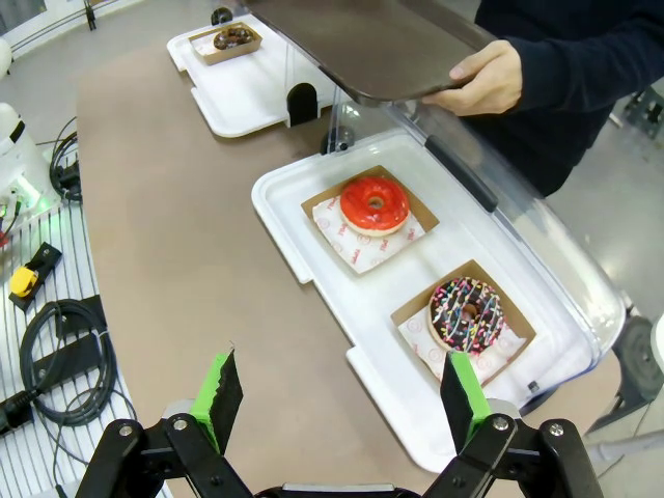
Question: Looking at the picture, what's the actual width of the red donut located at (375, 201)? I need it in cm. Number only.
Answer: 9.1

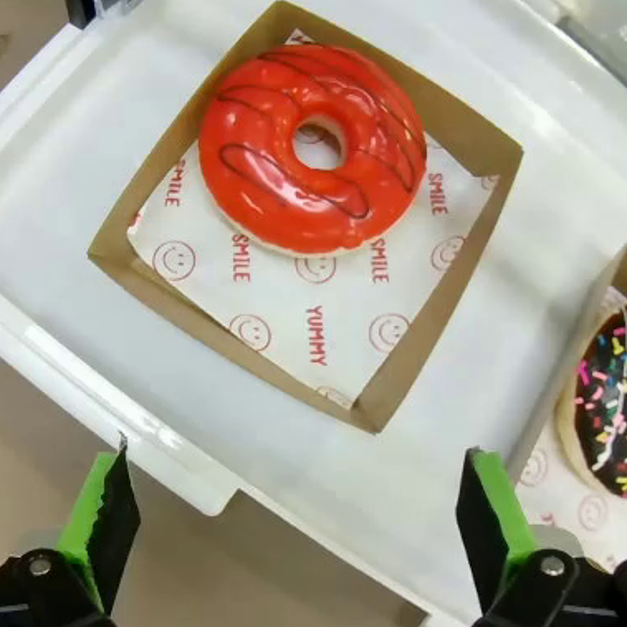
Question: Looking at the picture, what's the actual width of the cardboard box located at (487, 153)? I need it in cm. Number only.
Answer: 13.4

